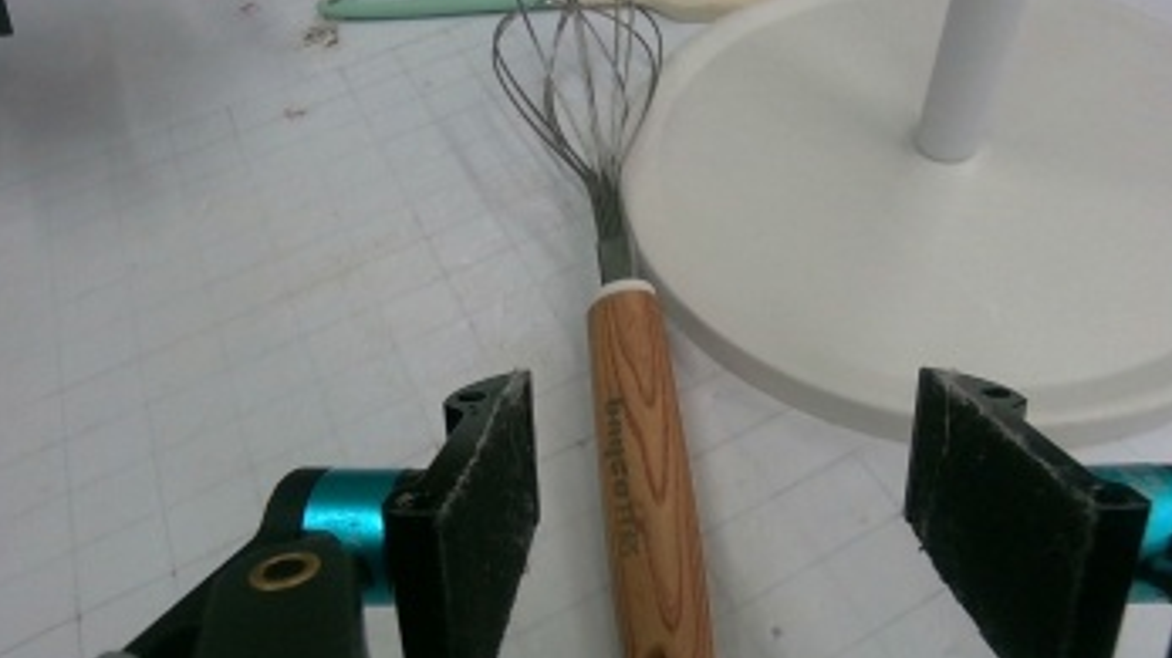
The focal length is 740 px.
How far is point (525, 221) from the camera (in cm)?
24.5
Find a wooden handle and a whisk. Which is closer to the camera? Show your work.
Wooden handle: at (646, 480), depth ≈ 16.6 cm
Whisk: at (575, 52), depth ≈ 29.7 cm
Depths: 16.6 < 29.7
Answer: wooden handle
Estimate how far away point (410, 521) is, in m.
0.069
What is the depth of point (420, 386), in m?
0.211
